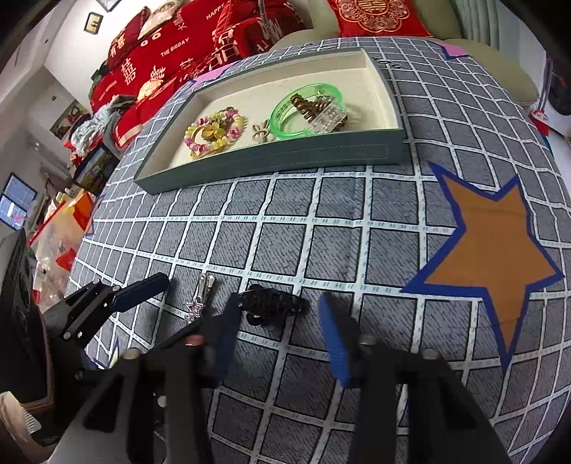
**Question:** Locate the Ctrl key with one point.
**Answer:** Not visible.

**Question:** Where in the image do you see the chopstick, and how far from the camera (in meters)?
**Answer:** No chopstick visible.

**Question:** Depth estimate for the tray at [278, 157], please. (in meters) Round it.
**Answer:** Approximately 0.16 metres.

